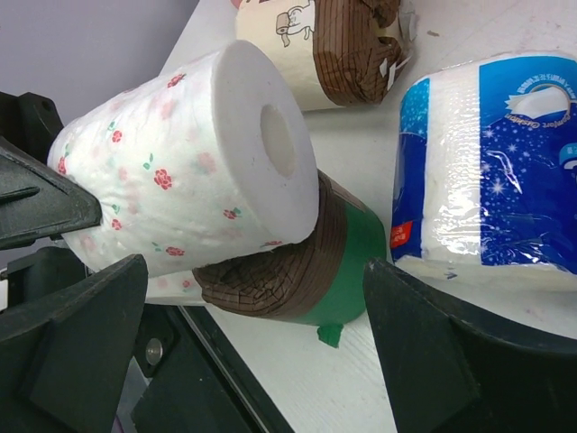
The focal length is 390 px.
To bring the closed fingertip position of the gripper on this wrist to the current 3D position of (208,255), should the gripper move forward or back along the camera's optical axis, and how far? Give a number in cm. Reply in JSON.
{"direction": "forward", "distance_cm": 4.7}

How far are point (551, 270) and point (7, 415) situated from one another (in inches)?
8.05

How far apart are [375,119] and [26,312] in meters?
0.326

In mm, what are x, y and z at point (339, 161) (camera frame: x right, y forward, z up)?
(47, 372, 52)

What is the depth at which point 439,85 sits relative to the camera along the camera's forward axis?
0.729 ft

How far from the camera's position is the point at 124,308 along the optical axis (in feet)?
0.398

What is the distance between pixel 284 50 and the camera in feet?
1.026

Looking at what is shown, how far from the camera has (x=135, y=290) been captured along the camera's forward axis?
0.432 feet

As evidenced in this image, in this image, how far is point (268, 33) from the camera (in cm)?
32.0

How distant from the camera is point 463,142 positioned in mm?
206

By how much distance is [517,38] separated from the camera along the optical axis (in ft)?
1.000

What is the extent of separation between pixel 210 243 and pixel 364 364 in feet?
0.632

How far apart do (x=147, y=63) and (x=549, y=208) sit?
2.062 feet

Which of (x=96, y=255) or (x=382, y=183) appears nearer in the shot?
(x=96, y=255)

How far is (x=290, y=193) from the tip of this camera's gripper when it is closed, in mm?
53

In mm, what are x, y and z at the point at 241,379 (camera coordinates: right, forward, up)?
(-47, 381, -160)

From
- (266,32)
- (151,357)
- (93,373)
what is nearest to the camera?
(93,373)

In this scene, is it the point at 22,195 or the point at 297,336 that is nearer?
the point at 22,195

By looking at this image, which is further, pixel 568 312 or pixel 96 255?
pixel 568 312

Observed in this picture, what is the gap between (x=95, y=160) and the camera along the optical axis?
0.601ft

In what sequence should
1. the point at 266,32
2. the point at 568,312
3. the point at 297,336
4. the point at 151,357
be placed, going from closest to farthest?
the point at 568,312
the point at 266,32
the point at 297,336
the point at 151,357

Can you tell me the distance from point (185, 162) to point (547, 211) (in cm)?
16.4

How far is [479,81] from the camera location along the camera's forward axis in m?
0.208

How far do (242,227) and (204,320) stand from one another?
28.6cm

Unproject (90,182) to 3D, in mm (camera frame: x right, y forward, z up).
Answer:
(-97, 185, 17)

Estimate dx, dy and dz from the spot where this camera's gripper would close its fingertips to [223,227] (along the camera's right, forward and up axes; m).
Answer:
(-0.016, 0.026, 0.013)

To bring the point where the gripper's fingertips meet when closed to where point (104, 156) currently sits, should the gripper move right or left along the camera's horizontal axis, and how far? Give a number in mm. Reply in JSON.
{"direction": "left", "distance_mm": 75}
